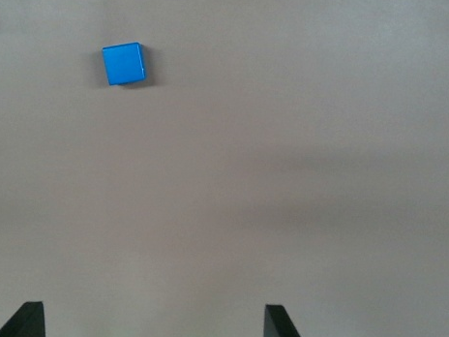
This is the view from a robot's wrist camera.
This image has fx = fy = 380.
vertical offset, wrist-cam image, gripper line to the solid blue cube near x=124, y=61
(Unit: m) Answer in a sentence. Answer: Shift 0.173 metres up to line up.
In the left-right direction, how far is the solid blue cube near x=124, y=61 from the fingers? (Unit: m) Tell me briefly. Answer: 0.064 metres left, more or less.
What distance along the pointing axis separates the jaws from the solid blue cube near x=124, y=61? (Unit: m) Answer in a sentence. Answer: I'd say 0.355 metres.
